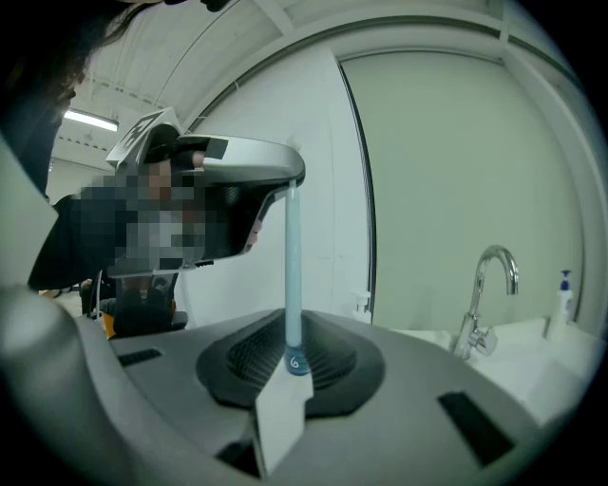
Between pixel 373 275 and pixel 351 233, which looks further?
pixel 373 275

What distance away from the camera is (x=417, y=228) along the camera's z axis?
0.431 m

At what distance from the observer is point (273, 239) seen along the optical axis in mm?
529

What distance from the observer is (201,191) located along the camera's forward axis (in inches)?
3.86

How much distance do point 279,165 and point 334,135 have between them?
494mm

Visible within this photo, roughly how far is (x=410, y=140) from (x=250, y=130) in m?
0.830

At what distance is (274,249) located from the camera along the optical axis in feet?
1.714

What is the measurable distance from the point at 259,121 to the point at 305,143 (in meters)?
0.433

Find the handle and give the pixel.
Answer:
(293,356)

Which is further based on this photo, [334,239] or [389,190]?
[389,190]

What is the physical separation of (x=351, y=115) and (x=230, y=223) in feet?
1.930

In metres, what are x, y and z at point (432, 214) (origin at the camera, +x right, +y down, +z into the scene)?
(0.472, -0.096, 0.406)

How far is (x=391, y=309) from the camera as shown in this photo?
1.465 ft

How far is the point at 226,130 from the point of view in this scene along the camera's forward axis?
855 mm

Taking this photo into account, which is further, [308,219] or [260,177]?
[308,219]

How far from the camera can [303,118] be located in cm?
51.3

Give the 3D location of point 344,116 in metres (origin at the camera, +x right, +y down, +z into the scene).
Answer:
(0.160, -0.469, 0.424)

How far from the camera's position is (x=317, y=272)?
434mm
